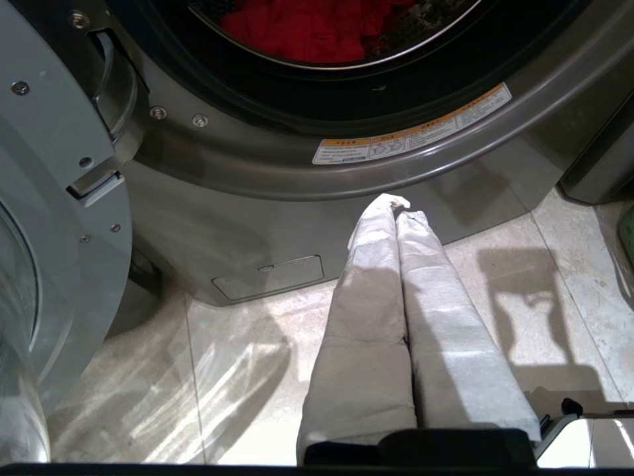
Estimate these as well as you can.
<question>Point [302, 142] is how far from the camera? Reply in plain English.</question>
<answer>From the viewpoint of this photo, point [302, 142] is 47.2 centimetres away.</answer>
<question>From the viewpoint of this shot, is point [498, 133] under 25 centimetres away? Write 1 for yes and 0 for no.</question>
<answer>0</answer>
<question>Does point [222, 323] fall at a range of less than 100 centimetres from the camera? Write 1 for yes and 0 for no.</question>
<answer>1</answer>
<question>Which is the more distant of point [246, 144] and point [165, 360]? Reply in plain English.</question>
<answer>Depth comparison of point [246, 144] and point [165, 360]: the farther is point [165, 360].</answer>
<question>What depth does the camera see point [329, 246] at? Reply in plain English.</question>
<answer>Point [329, 246] sits 64.2 centimetres from the camera.</answer>
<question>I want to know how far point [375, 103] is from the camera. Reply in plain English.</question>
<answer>The depth of point [375, 103] is 48.7 centimetres.</answer>
